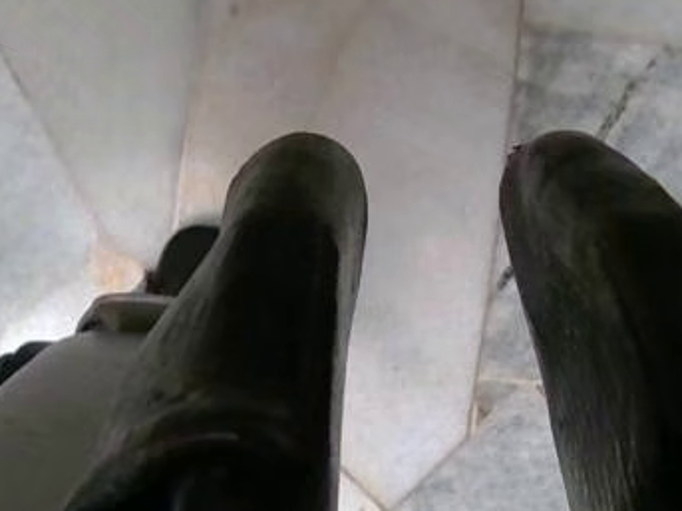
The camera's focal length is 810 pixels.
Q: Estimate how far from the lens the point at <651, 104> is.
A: Approx. 63.9 centimeters
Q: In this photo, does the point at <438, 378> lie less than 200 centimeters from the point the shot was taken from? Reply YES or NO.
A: YES
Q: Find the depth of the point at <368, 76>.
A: Approx. 62.5 centimeters
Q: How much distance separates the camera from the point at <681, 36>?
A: Approx. 63.3 centimeters
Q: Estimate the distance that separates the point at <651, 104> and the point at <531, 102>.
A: Approx. 10.1 centimeters
